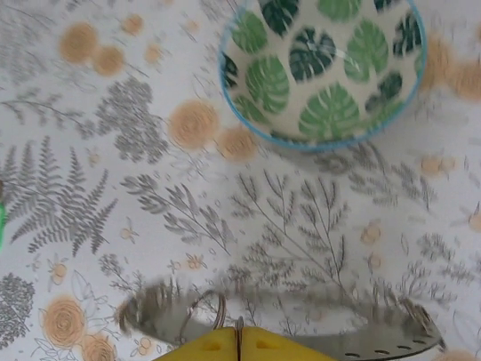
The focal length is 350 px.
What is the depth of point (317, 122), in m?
0.249
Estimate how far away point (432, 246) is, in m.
0.232
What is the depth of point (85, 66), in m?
0.317
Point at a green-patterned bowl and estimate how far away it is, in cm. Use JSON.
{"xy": [318, 73], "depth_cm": 25.6}
